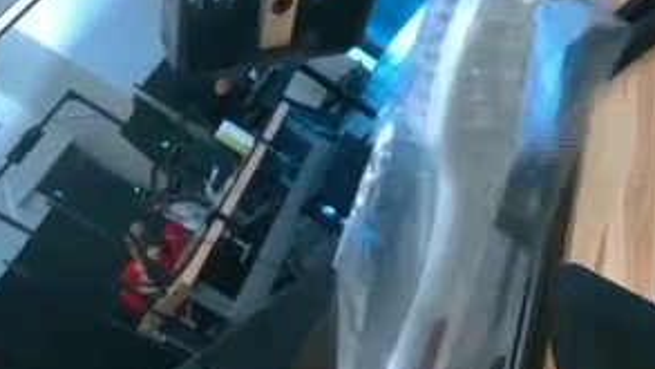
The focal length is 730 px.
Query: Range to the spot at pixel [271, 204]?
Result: That's 386.2cm.
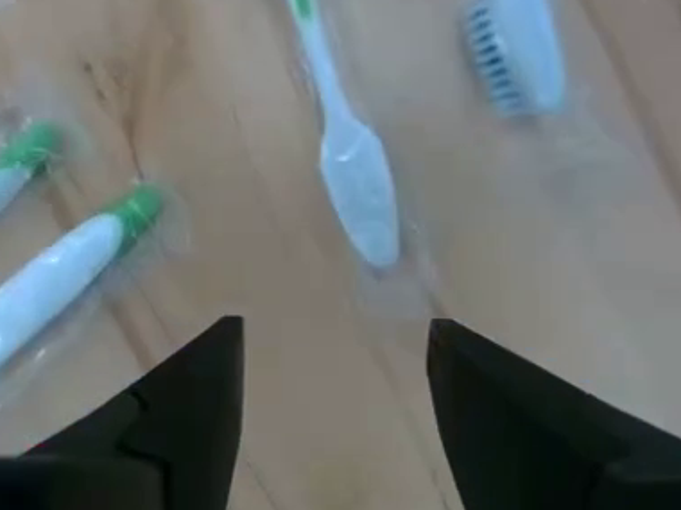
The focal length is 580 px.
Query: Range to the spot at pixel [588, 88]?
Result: That's 14.0cm.
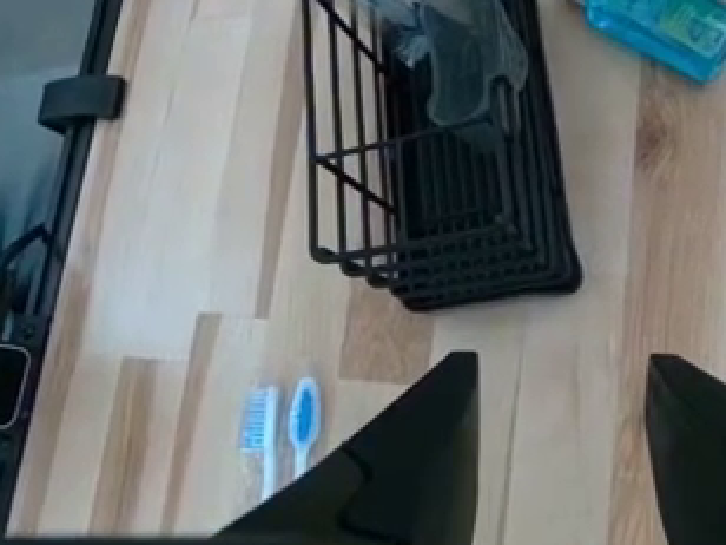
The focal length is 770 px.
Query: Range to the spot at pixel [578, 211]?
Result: That's 33.5cm.
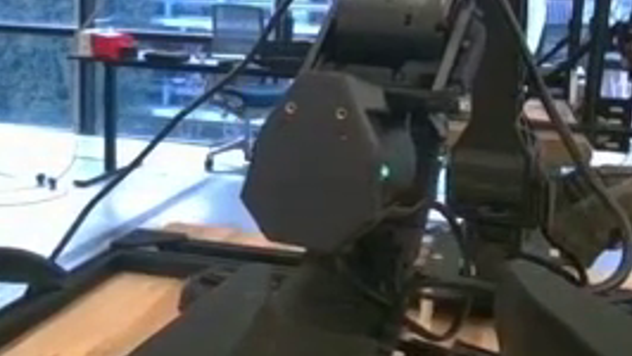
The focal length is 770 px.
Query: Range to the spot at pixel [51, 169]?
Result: That's 475.0cm.
